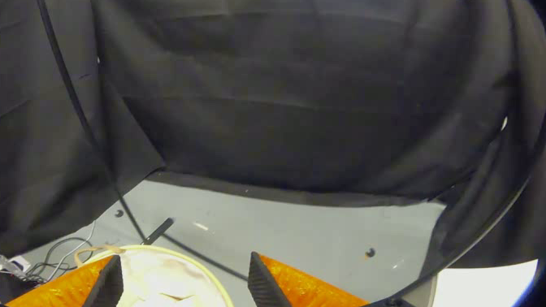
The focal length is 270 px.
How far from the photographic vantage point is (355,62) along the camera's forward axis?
0.826 metres

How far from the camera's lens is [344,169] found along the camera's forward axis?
3.859ft

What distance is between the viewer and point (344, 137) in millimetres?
1047

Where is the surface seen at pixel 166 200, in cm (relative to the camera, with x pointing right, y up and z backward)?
(-52.7, -27.6, -121.3)

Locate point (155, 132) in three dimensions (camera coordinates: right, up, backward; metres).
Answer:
(-0.547, 0.113, -1.121)

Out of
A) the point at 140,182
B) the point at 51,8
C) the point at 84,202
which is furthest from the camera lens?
the point at 140,182

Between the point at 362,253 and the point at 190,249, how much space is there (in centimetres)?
74.9

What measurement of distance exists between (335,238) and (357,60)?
81.1 centimetres

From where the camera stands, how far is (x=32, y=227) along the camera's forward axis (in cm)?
76.8

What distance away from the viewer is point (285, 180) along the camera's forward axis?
4.158 ft

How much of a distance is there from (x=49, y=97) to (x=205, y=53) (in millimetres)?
681

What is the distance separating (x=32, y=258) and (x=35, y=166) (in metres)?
0.548

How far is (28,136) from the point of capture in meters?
0.686

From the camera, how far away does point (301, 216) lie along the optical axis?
3.950ft

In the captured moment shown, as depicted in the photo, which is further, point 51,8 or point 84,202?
point 84,202

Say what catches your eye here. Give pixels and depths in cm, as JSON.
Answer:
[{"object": "grey floor", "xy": [313, 235], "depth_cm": 110.9}]

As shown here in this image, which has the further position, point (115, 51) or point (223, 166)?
point (223, 166)

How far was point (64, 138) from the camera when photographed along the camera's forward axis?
2.745ft
